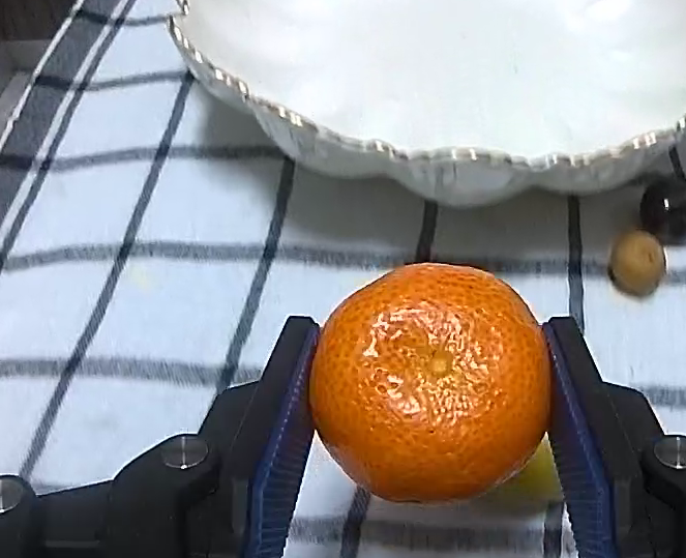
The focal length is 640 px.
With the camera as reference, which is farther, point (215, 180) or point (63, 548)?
point (215, 180)

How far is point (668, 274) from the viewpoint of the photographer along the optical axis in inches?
9.40

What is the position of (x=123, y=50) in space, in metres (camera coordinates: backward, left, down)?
(-0.323, 0.125, -0.121)

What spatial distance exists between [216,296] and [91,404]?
0.065 meters

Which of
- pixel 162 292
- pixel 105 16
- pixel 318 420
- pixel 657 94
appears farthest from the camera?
pixel 105 16

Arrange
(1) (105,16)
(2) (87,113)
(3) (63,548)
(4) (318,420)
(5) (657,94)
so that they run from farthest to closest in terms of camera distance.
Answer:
1. (1) (105,16)
2. (2) (87,113)
3. (5) (657,94)
4. (4) (318,420)
5. (3) (63,548)

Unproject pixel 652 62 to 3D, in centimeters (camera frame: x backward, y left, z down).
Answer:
(-28.5, -15.8, -10.8)

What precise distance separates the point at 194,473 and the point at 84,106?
275mm

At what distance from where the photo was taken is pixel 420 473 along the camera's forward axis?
0.094m

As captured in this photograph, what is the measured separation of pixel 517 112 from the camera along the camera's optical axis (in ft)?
0.923

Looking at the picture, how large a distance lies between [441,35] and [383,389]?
0.856 ft

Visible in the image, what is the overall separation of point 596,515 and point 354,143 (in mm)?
153

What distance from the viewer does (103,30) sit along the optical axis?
0.332m

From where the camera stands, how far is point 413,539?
194mm

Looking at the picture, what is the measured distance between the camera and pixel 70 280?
250mm

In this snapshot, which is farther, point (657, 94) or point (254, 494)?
point (657, 94)

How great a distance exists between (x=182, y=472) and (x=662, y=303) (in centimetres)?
21.4

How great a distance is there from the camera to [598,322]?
0.757ft

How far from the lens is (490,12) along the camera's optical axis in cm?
32.0

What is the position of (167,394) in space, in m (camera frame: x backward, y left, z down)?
(-0.225, 0.064, 0.043)

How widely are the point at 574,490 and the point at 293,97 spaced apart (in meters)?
0.237

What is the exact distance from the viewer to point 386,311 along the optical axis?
0.346 feet

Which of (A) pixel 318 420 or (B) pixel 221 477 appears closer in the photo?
(B) pixel 221 477
